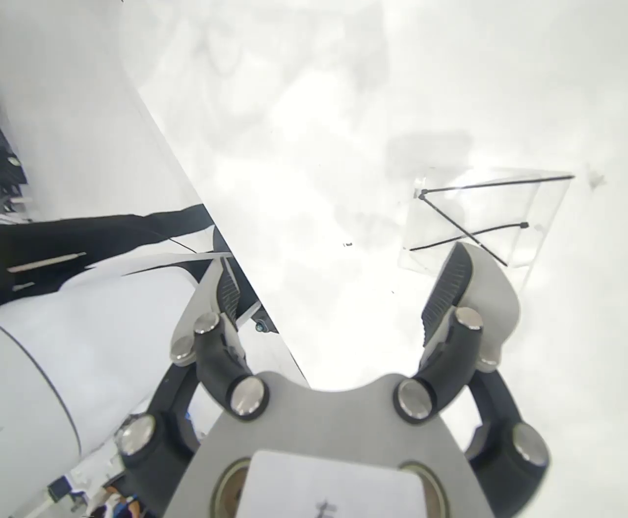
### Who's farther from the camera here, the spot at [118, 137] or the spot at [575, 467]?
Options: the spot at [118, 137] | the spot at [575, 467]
the spot at [118, 137]

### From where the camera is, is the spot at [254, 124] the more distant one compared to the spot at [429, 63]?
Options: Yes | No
Yes

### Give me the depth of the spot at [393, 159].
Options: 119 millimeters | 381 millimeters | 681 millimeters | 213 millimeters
213 millimeters

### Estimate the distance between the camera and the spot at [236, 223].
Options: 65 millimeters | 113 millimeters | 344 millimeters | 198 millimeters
344 millimeters

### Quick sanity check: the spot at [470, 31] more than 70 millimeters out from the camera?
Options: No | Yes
Yes

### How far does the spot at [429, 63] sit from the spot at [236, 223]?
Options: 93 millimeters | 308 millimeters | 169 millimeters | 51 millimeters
308 millimeters

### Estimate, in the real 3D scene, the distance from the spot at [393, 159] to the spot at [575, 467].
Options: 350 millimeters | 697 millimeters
350 millimeters

